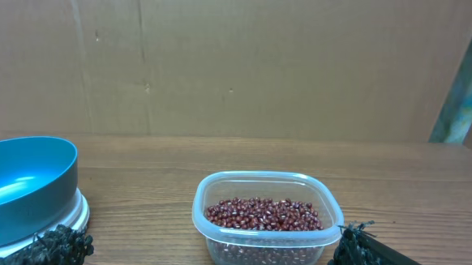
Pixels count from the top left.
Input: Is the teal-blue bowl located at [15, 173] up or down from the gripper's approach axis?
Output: down
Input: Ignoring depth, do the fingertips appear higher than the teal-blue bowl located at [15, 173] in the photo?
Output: No.
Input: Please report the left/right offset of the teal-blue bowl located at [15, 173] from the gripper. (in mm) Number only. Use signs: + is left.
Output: +282
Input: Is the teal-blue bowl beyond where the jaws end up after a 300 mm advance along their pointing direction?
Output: No.
